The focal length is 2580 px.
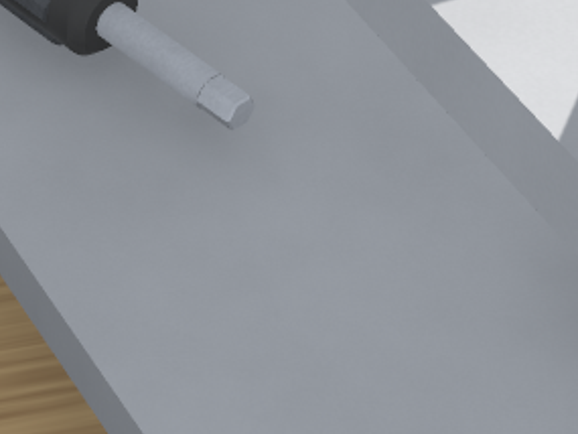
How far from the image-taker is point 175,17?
630 mm

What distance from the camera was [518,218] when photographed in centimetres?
58.9

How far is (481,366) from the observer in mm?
554

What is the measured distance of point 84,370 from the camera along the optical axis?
0.549 m
